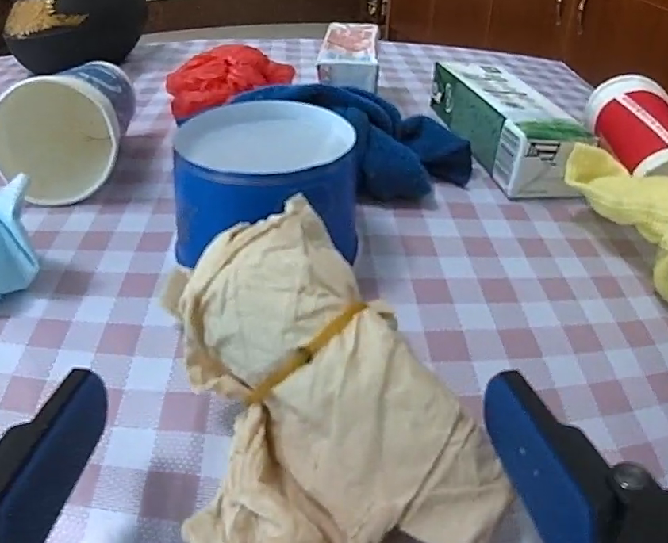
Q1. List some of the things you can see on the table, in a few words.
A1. Cups, boxes, cloths, a tied bundle

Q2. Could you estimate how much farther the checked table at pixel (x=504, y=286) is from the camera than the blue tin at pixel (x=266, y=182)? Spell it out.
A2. four centimetres

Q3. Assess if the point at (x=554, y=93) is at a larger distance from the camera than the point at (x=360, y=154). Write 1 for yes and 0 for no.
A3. 1

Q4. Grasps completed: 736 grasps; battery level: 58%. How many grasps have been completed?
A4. 736 grasps have been completed.

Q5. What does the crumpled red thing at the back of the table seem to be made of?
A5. It seems to be made of thin plastic, like a bag.

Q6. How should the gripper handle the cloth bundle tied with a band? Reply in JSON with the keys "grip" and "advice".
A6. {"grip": "gentle", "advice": "Close the jaws around the middle of the bundle and lift slowly so the band stays in place."}

